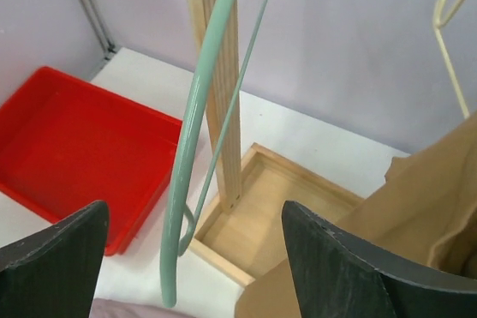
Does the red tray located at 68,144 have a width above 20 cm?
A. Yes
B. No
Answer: A
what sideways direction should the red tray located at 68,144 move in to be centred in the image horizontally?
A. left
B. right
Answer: B
